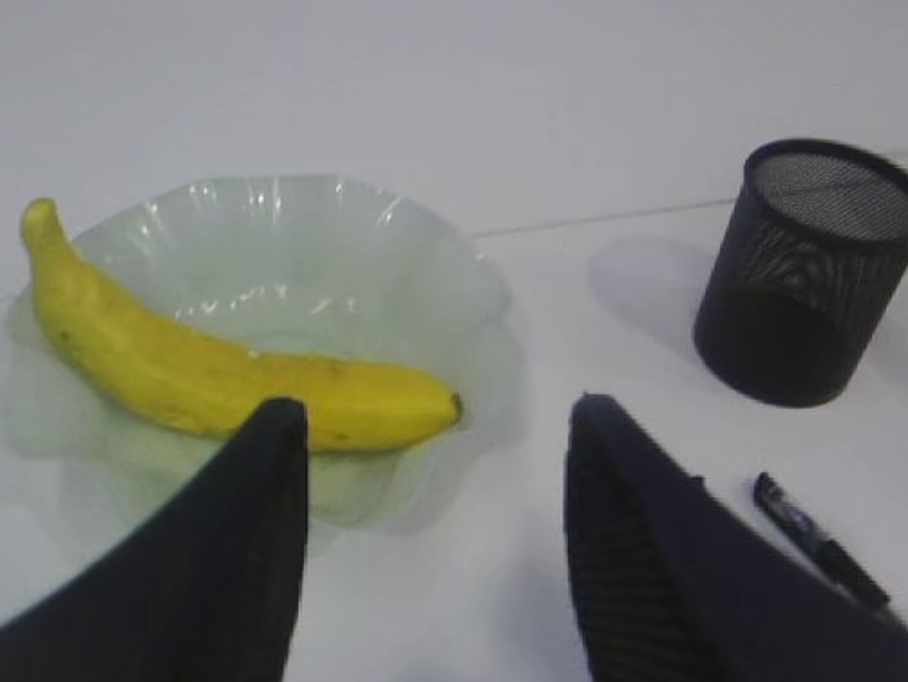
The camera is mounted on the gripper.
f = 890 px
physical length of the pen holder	13.2 cm
